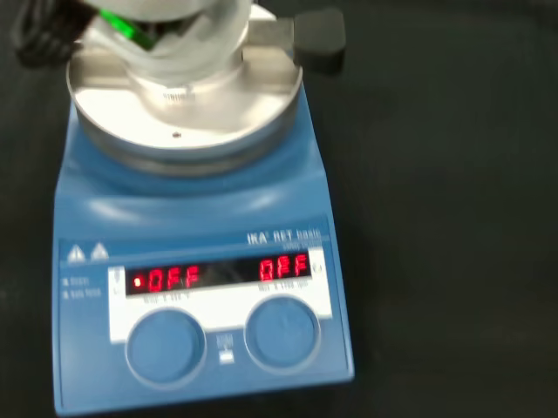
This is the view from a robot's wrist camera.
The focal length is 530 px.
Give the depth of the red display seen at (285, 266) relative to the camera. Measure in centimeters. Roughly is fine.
approximately 30 cm

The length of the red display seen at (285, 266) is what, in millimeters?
approximately 101 mm

